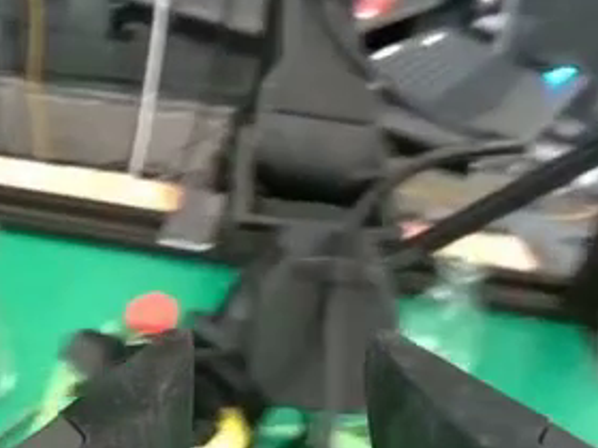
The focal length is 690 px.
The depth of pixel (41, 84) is 3264 millimeters.
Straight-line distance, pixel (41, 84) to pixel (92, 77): 252 millimeters.
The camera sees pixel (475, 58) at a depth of 1310 millimeters.
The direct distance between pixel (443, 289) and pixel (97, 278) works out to 326 millimeters.
